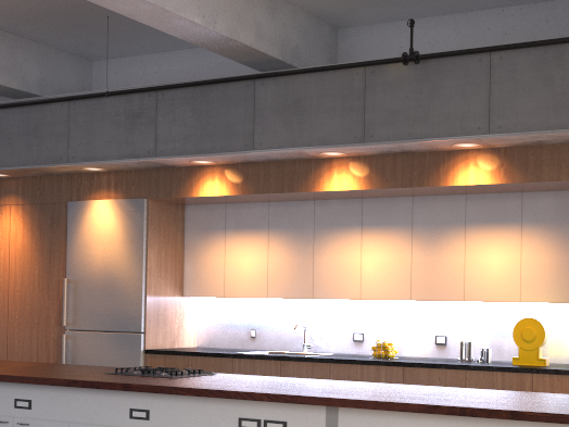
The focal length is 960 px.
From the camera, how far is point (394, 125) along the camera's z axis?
726cm

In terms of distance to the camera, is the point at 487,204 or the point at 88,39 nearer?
the point at 487,204

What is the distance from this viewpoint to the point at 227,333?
941 centimetres

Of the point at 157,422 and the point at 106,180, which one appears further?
the point at 106,180

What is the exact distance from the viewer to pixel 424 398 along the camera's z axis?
5.41 meters

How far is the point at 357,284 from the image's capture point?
845 centimetres

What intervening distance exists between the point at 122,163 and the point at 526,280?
371 cm

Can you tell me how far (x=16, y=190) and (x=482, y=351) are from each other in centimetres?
503

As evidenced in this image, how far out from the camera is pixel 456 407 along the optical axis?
4971 mm

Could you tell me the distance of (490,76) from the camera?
6.90m

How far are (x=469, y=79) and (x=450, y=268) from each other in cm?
176

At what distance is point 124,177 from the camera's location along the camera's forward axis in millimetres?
9232

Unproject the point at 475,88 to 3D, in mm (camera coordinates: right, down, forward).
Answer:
(1373, -897, 6950)

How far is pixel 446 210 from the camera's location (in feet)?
26.5

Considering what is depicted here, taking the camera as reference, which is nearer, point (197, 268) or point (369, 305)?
point (369, 305)

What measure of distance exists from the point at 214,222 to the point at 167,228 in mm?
445

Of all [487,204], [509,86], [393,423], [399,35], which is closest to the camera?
[393,423]

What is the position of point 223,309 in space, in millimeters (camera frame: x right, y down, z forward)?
(-601, 941, 9465)

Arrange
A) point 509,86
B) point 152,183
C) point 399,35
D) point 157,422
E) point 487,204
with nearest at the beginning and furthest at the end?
point 157,422 < point 509,86 < point 487,204 < point 399,35 < point 152,183

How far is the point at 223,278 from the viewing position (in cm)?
921

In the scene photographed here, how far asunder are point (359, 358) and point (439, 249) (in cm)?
114

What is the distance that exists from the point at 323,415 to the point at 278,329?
3.61 m

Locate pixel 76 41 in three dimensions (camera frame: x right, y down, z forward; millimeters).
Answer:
(-1987, -1633, 9583)
